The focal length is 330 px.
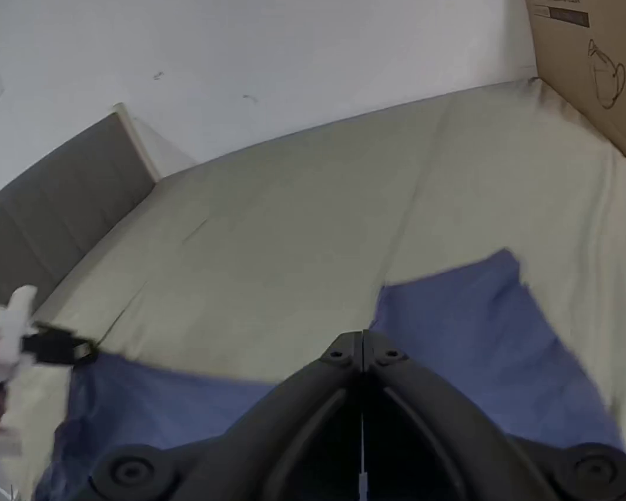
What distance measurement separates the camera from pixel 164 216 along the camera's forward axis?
93.0 centimetres

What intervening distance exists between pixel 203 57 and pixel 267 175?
550mm

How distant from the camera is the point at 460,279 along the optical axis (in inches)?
13.92

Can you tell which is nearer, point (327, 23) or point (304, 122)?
point (327, 23)

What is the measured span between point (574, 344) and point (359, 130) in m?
0.76

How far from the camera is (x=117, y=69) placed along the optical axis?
42.98 inches

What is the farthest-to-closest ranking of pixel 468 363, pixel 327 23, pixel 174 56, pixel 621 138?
pixel 174 56
pixel 327 23
pixel 621 138
pixel 468 363

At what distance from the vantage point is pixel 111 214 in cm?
112.5

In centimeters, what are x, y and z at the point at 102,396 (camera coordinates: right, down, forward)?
(-32.5, 23.1, 42.7)

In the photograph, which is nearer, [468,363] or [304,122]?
[468,363]

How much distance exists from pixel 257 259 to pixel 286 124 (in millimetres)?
688

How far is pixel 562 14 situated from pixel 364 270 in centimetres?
67.7

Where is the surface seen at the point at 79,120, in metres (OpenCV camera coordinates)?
(-1.179, -0.574, 1.313)

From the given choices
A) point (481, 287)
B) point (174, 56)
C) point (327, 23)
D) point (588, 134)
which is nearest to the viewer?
point (481, 287)

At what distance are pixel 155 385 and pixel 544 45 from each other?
1094 millimetres

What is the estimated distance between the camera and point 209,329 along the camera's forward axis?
0.47 metres

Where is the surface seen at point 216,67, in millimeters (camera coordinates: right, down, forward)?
(-352, -609, 1001)

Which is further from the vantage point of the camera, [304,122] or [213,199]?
[304,122]

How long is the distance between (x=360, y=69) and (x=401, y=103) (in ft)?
0.54

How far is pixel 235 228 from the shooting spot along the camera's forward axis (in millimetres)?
676

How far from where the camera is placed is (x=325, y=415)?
75 mm

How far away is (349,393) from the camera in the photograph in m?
0.09

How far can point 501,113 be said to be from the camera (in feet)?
2.06
